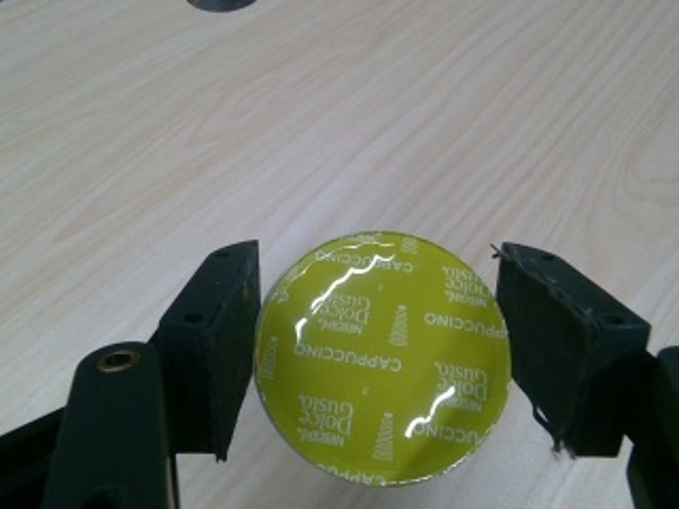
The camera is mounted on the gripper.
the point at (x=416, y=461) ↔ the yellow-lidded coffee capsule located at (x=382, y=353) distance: 2.0 centimeters
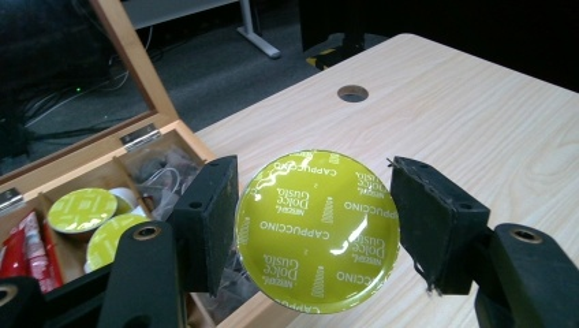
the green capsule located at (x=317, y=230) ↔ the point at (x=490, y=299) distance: 4.4 centimeters
